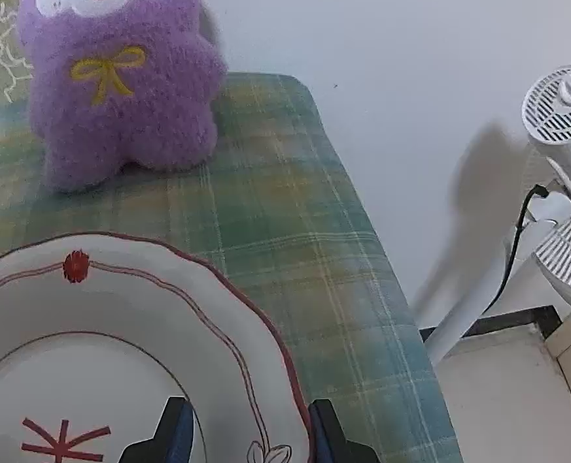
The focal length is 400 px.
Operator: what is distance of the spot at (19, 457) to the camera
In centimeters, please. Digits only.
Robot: 10.8
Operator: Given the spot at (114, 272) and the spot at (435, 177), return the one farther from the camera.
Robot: spot at (435, 177)
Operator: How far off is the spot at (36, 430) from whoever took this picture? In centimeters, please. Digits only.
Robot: 11.6
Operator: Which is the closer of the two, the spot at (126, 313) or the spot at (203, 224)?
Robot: spot at (126, 313)
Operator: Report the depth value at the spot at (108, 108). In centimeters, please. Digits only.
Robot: 21.3
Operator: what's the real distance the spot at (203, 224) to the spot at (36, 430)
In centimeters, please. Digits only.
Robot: 14.0
